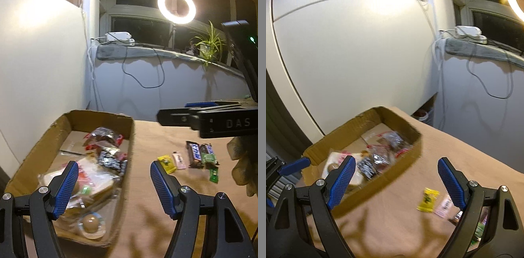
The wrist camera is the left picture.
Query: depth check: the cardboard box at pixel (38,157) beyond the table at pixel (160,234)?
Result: Yes.
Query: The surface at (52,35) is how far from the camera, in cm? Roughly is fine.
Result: Around 24 cm.
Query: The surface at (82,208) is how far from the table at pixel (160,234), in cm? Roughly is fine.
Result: My estimate is 13 cm.
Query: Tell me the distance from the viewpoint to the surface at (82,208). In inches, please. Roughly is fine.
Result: 6 in, roughly.
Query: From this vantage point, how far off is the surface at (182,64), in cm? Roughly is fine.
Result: It's about 66 cm away.
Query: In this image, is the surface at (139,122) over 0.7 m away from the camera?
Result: No.
